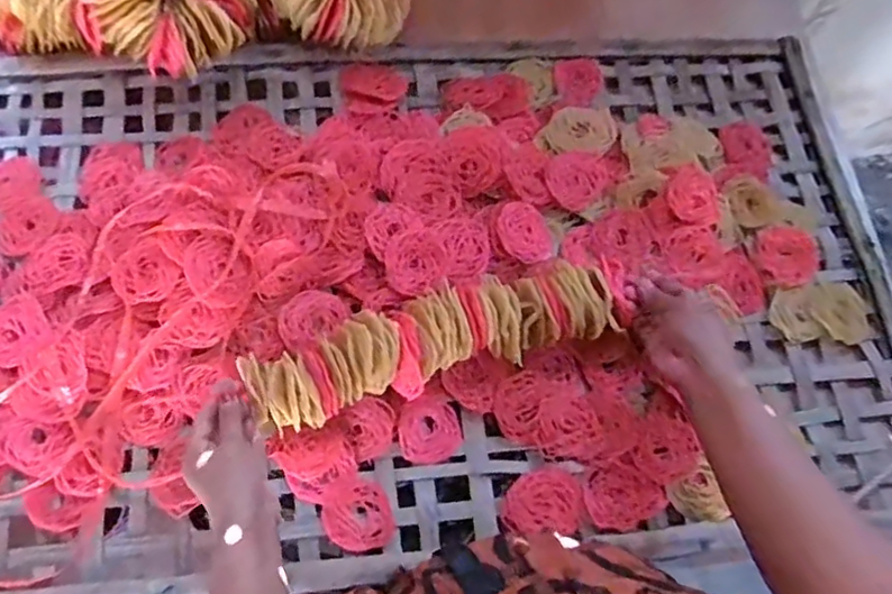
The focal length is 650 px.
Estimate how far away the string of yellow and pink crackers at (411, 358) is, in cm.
61.8
